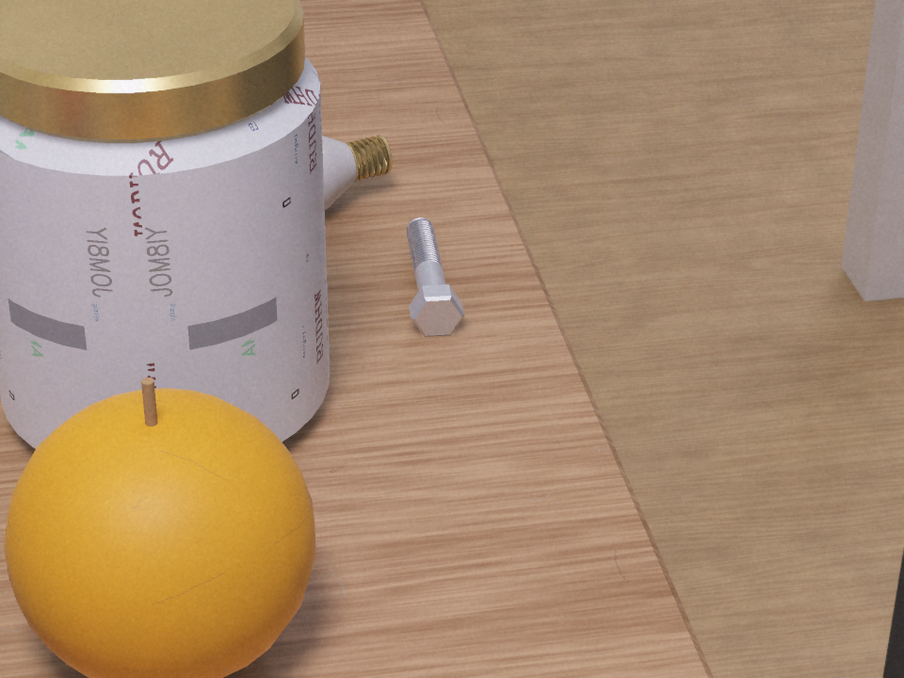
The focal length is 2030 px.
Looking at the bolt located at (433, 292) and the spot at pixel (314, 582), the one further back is the bolt located at (433, 292).
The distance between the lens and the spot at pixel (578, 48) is 282.0cm.
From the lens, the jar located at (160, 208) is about 44.1cm away.
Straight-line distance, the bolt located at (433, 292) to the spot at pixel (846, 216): 195.5cm.
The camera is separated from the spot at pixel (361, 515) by 47.7cm.
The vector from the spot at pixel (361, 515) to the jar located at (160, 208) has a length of 8.9cm.
